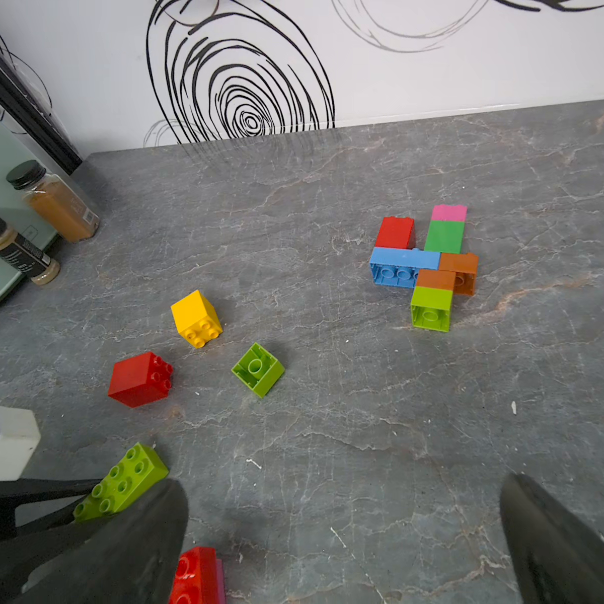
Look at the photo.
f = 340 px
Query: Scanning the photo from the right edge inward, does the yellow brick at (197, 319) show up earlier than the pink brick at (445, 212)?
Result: No
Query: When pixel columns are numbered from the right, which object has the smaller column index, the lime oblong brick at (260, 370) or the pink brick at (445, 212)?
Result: The pink brick
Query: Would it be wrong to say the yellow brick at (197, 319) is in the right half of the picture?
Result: Yes
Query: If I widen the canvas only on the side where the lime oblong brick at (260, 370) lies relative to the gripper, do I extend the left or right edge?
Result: Left
